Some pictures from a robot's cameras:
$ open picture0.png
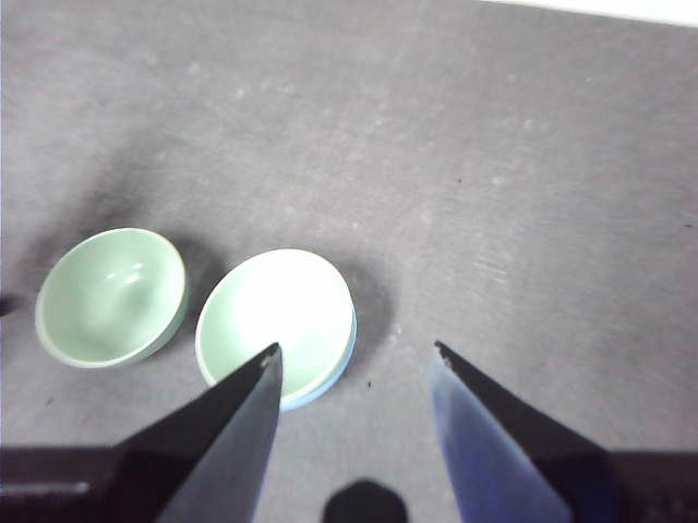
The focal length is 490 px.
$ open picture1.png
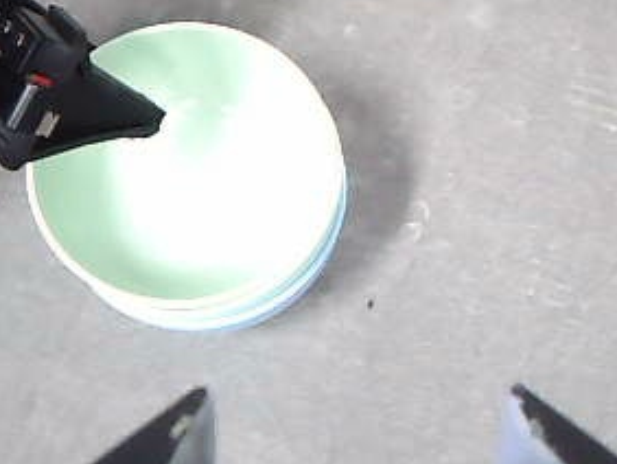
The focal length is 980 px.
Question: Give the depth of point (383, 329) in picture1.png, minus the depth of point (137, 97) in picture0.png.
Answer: -14.1 centimetres

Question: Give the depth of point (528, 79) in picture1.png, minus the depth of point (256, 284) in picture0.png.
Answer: 7.0 centimetres

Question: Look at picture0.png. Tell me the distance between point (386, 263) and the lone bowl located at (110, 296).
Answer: 27.8 centimetres

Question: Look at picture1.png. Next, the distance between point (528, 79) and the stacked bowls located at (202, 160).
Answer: 18.1 centimetres

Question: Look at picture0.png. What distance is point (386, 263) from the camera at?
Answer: 49.2 centimetres

